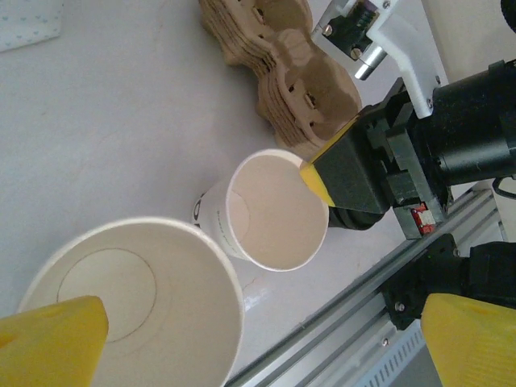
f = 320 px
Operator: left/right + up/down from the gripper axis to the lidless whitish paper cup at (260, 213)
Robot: The alignment correction needed for the lidless whitish paper cup at (260, 213) in gripper coordinates is 0.1 centimeters left and 8.6 centimeters down.
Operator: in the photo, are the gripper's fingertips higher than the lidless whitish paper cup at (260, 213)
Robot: No.
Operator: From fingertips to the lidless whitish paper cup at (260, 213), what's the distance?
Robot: Measured from the fingertips, the lidless whitish paper cup at (260, 213) is 22.8 centimeters away.
